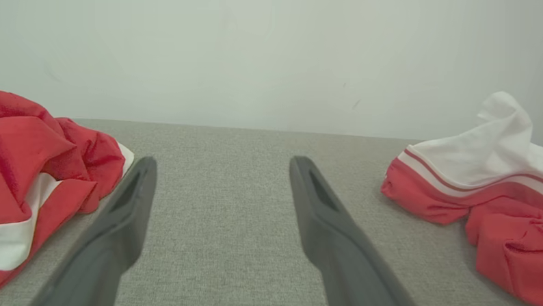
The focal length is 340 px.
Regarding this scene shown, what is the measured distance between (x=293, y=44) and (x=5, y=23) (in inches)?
20.23

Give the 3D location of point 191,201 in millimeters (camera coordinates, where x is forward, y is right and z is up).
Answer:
(302, -74, -46)

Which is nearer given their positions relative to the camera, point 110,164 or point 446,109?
point 110,164

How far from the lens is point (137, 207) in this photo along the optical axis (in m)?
0.083

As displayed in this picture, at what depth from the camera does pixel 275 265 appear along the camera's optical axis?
0.254 metres

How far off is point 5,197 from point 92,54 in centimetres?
45.3

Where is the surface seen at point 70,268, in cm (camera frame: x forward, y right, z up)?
(6.3, -4.2, -2.4)

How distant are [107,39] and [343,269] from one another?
0.614 m

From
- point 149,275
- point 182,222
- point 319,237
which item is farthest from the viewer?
point 182,222

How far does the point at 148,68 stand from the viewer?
0.589 m

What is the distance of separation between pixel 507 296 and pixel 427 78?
1.639 ft

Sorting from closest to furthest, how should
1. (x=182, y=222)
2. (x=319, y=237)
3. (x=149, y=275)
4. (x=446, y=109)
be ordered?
(x=319, y=237)
(x=149, y=275)
(x=182, y=222)
(x=446, y=109)

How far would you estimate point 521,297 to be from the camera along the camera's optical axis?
258 millimetres

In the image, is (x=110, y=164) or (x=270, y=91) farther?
(x=270, y=91)

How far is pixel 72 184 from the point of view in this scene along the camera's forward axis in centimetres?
25.2

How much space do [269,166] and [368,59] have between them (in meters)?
0.374

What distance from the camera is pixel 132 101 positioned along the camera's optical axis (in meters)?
0.610

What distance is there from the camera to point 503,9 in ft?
2.132

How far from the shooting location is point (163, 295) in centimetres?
21.6

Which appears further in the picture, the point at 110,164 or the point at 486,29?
the point at 486,29

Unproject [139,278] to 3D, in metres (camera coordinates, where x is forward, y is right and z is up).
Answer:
(0.223, -0.094, -0.090)

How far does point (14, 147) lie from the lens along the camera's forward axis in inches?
8.27

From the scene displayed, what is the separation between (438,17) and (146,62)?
532 mm
